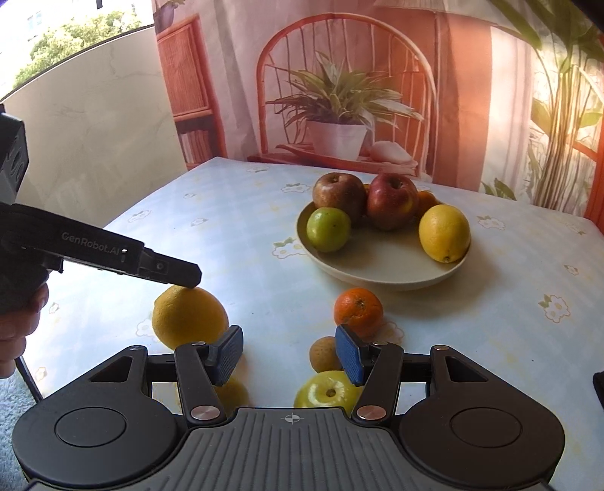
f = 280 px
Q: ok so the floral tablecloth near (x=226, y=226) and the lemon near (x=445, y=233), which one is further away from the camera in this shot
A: floral tablecloth
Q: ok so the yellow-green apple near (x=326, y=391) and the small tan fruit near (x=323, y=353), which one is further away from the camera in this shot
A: small tan fruit
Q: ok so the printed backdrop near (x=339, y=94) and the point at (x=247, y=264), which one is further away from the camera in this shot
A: printed backdrop near (x=339, y=94)
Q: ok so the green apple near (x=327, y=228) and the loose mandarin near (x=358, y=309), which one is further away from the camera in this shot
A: green apple
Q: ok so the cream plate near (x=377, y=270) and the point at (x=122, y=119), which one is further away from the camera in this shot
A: point at (x=122, y=119)
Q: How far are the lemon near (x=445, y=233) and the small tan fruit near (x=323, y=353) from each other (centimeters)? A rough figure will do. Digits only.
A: 16
